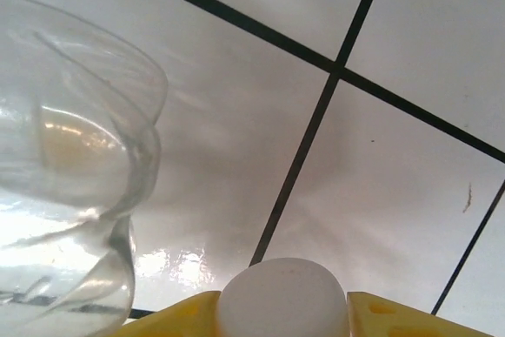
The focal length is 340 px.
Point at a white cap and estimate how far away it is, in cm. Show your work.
Pixel: (282, 322)
Opposite edges: (218, 330), (347, 319)
Apparent size = √((347 - 218)² + (330 - 319)²) = 129 px
Actual size ≈ 3.0 cm
Depth = focal length × actual size / apparent size = 340 × 3.0 / 129 = 7.9 cm
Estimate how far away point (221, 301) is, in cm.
8.2
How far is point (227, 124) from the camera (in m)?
0.105
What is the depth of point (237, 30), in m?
0.098
